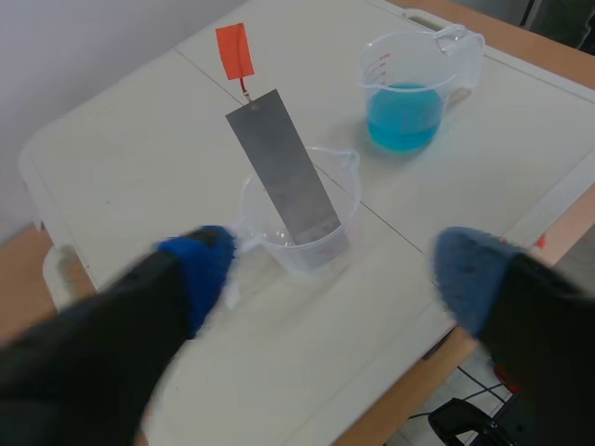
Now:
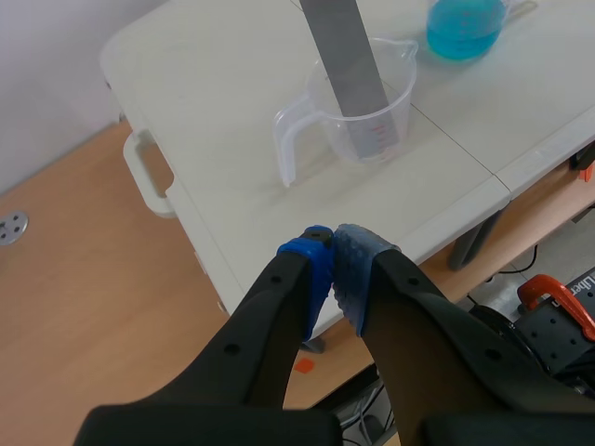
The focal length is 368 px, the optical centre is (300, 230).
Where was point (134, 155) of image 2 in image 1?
[56, 275]
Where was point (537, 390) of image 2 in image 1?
on the gripper
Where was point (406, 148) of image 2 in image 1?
[359, 253]
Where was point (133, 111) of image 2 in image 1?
[54, 222]
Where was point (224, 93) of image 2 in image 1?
[157, 196]
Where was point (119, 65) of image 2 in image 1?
[39, 166]
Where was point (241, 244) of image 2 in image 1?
[181, 387]
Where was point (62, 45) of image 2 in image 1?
out of view
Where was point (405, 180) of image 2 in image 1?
[362, 293]
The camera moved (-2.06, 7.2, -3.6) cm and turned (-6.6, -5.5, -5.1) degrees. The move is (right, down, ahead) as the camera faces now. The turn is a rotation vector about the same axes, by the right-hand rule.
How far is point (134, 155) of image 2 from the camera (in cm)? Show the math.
In image 1: (56, 275)
Lens distortion: small
With the camera's turn undone = (56, 275) rotated by (6.6, 5.5, 5.1) degrees = (104, 212)
Parallax in y = 212 - 155 = 57 px
Pixels from centre = 212 - 230 = -18 px
Depth = (focal length × move down - pixels from centre × move ahead) / parallax = (368 × 7.2 - (-18) × (-3.6)) / 57 = (2649.6 - 64.8) / 57 = 2584.8 / 57 = 45.3 cm
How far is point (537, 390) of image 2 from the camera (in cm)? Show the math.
In image 1: it moves with the camera, so can't triangulate
Depth by eye ≈ 5.8 cm
